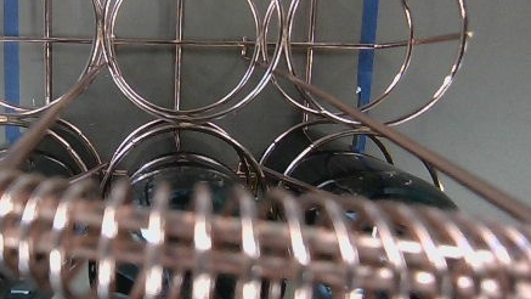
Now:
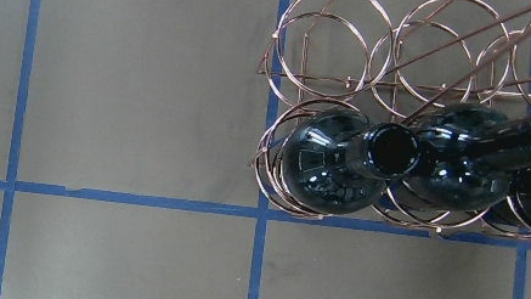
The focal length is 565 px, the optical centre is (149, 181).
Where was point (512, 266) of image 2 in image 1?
hidden
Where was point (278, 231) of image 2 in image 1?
hidden
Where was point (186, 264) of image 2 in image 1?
out of view
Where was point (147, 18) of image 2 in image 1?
out of view
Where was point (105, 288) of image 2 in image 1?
out of view
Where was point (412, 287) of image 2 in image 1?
out of view
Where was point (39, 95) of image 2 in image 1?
out of view
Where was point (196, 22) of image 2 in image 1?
out of view
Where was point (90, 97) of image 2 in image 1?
out of view
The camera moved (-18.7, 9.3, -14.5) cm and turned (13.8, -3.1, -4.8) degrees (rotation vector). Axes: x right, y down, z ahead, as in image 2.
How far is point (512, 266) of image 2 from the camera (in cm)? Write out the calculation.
Same point in image 1: hidden, so can't triangulate
Depth ≈ 51.4 cm
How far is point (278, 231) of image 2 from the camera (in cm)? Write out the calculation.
Same point in image 1: hidden, so can't triangulate
Depth ≈ 53.1 cm
